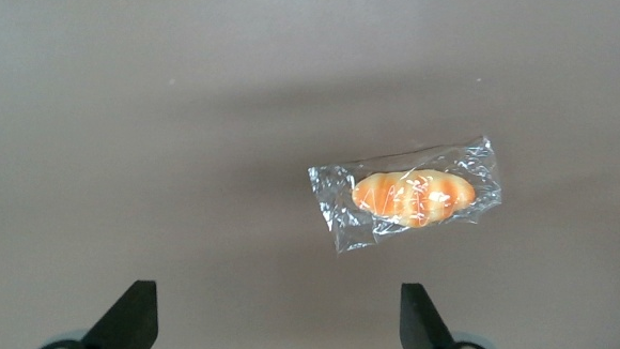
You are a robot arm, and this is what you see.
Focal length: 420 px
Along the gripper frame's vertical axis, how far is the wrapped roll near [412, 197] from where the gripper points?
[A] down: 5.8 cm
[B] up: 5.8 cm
[A]
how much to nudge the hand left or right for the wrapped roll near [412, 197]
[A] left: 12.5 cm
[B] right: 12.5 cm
[B]
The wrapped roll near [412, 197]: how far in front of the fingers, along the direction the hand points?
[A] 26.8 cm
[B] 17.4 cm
[A]
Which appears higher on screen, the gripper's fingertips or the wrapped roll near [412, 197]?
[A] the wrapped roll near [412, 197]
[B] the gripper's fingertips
[A]
